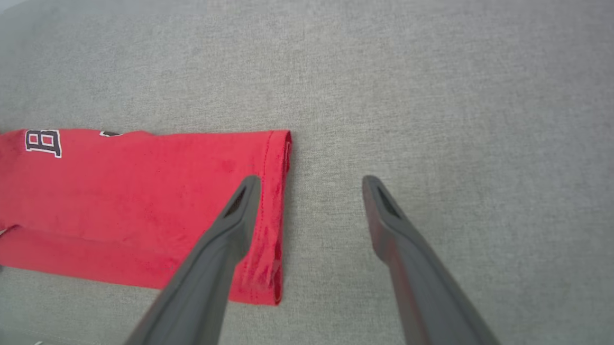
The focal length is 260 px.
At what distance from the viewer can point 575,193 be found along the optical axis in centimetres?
15.2

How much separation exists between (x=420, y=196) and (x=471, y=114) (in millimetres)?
67

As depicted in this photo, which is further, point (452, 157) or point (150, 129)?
point (150, 129)

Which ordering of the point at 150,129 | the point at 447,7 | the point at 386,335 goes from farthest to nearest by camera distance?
the point at 150,129, the point at 447,7, the point at 386,335

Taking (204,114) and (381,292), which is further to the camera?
(204,114)

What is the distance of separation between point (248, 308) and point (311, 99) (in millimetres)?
162

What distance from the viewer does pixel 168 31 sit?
0.850 feet

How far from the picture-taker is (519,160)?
0.163m

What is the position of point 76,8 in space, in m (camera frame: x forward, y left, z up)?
(0.329, 0.311, 0.222)

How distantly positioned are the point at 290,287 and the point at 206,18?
0.259m

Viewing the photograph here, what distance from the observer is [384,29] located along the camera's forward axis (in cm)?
20.4

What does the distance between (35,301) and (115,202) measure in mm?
158

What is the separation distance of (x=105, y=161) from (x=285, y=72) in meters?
0.171

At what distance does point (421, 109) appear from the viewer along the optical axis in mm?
183

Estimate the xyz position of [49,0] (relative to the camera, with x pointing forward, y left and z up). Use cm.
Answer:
(37.5, 40.3, 26.9)

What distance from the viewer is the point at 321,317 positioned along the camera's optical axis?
17.5 centimetres

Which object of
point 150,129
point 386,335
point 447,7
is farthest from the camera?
point 150,129

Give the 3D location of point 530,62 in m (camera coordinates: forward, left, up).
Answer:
(0.176, -0.158, 0.078)

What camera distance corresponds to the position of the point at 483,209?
16.3cm

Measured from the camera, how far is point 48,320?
234 mm

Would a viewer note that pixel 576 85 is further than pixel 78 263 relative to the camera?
No

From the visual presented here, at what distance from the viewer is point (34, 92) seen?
0.289m

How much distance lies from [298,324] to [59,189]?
244 mm
